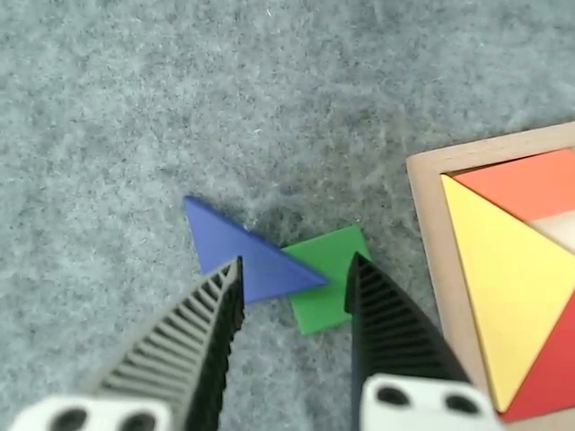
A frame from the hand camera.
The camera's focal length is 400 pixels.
Find out if the spot at (464,271) is farther than 7 centimeters from the camera
A: No B: Yes
Answer:
B: Yes
Which object, the spot at (395,374) or the spot at (163,151), has more distance to the camera?
A: the spot at (163,151) B: the spot at (395,374)
Answer:
A: the spot at (163,151)
What is the distance between the camera and the spot at (548,204)?
A: 16.5 centimeters B: 25.9 centimeters
Answer:
A: 16.5 centimeters
For this image, determine the depth of the spot at (460,298).
A: 8.0 centimeters B: 16.3 centimeters
Answer:
B: 16.3 centimeters
How far is the spot at (460,298) located from the spot at (548,204)?
A: 10.2 centimeters B: 2.7 centimeters C: 5.3 centimeters D: 19.9 centimeters
Answer:
C: 5.3 centimeters
Roughly how far is the spot at (425,109) from the spot at (395,374) in the actual scene?
A: 7.0 centimeters B: 12.9 centimeters C: 3.8 centimeters D: 23.6 centimeters
Answer:
B: 12.9 centimeters
Check whether the distance from the camera to the spot at (305,117) is below 10 centimeters.
A: Yes B: No
Answer:
B: No
How much distance separates the camera from the spot at (425,109)?
A: 17.7 centimeters B: 9.1 centimeters
Answer:
A: 17.7 centimeters
